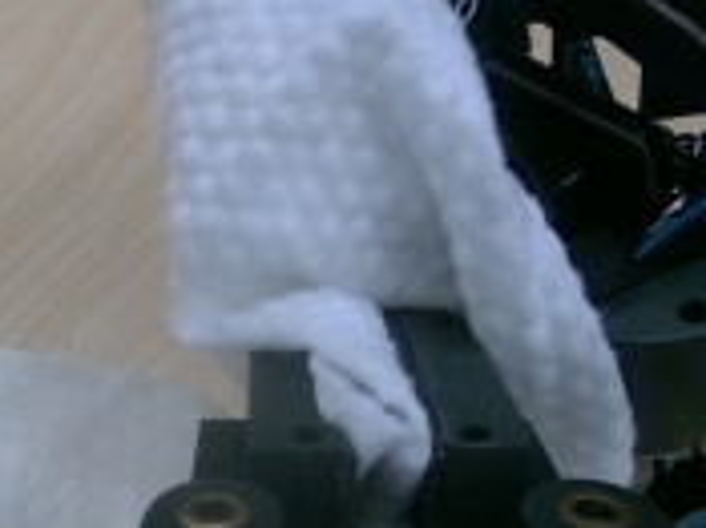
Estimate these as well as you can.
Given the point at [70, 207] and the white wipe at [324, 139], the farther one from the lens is the point at [70, 207].
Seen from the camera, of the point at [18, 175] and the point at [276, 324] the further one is the point at [18, 175].
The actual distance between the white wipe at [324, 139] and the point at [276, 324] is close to 0.9 inches.
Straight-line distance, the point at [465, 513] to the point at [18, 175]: 8.4 inches.
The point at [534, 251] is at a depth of 3.8 inches.
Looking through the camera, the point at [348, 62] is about 3.9 inches away.
